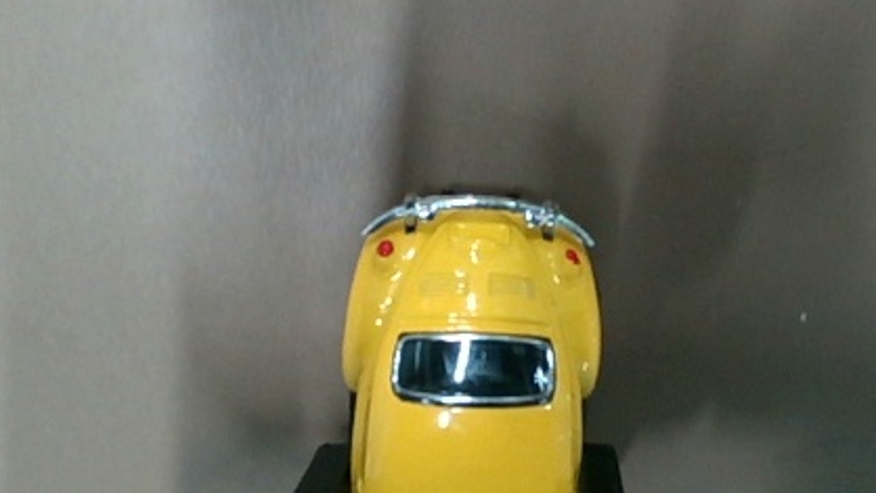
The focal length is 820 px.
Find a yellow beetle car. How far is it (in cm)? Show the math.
Pixel: (474, 326)
Edges: (352, 434), (581, 439)
Span in pixels = sqrt((581 - 352)^2 + (439 - 434)^2) = 229 px
True span ≈ 4.0 cm
Distance = focal length * true span / span in pixels = 820 * 4.0 / 229 = 14.3 cm
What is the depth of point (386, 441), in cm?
13.5
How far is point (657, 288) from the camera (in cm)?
16.3
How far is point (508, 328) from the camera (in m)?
0.136
